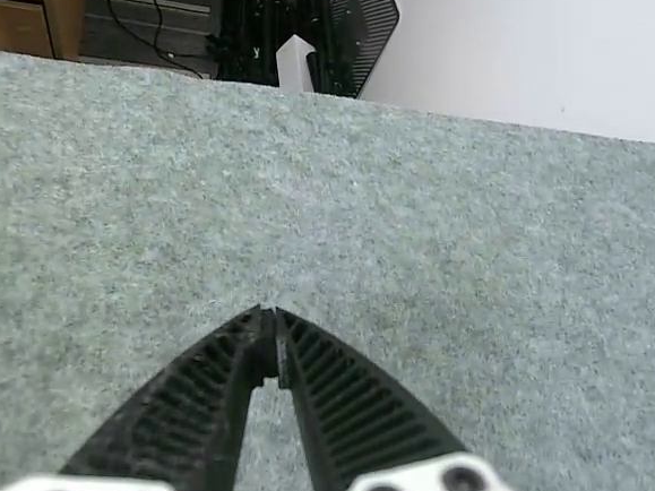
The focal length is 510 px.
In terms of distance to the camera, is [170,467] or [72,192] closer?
[170,467]

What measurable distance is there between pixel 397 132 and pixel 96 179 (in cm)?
15.5

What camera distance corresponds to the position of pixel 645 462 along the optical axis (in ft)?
0.749

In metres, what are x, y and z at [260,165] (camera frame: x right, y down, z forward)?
(-0.032, -0.039, 0.249)

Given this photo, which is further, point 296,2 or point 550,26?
point 296,2

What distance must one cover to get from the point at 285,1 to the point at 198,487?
3.796 ft

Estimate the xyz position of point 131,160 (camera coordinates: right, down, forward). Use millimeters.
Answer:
(-89, -39, 233)

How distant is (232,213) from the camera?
233mm

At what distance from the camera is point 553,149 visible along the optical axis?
0.309 metres

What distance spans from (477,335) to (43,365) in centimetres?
17.9

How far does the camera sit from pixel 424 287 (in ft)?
0.787

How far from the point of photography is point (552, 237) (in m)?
0.275

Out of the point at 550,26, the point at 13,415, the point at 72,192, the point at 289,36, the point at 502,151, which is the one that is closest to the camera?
the point at 13,415

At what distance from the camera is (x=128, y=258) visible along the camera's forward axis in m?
0.212

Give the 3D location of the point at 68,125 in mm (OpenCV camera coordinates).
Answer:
(-118, -55, 233)

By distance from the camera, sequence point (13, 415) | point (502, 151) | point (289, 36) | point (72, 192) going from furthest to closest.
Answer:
point (289, 36)
point (502, 151)
point (72, 192)
point (13, 415)

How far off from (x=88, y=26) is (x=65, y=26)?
9.12 inches

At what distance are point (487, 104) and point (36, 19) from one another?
2.284 feet

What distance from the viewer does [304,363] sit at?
0.366 ft

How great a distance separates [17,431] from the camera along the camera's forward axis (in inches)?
6.92

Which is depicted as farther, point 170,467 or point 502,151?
point 502,151

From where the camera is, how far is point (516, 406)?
0.225m

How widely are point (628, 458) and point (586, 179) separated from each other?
153 mm
